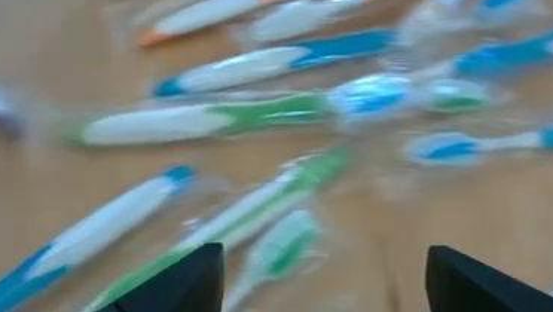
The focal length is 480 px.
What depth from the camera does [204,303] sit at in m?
0.086

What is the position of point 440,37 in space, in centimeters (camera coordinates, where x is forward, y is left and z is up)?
(22.5, -7.6, 5.5)

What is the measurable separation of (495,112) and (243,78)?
11.3 centimetres

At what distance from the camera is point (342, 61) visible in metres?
0.225

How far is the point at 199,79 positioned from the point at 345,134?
0.068 meters

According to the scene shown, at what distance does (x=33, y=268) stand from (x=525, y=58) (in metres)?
0.228

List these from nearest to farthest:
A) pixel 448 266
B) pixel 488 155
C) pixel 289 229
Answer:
pixel 448 266
pixel 289 229
pixel 488 155

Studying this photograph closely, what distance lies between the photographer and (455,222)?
197mm

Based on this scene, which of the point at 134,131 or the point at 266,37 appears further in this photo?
the point at 266,37

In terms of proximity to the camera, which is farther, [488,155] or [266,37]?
[266,37]

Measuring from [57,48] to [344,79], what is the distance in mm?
133

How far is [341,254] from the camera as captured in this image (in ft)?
0.615

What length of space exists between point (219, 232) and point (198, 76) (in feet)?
0.241

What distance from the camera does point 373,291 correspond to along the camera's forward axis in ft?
0.598

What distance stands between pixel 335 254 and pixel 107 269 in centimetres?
8.6

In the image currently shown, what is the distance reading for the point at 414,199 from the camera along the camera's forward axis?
198mm

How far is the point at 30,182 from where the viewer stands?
0.638 ft

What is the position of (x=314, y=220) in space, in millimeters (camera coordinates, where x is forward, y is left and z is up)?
(188, -15, -25)

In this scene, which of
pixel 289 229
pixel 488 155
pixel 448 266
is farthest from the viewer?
pixel 488 155

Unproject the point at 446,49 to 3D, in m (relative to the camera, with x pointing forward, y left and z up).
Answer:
(0.223, -0.078, 0.049)

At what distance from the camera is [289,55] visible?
0.723ft

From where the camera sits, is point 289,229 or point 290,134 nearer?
point 289,229

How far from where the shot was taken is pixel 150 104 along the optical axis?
0.686 ft
